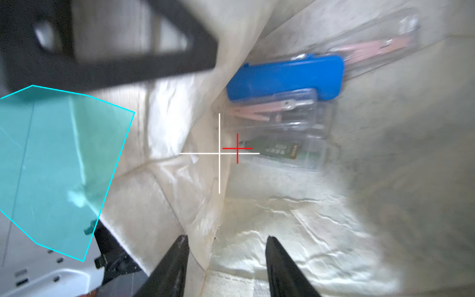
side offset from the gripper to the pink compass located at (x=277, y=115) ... Right 6.5 cm
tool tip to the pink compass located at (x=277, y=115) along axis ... 17.2 cm
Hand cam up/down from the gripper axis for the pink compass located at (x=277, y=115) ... Up
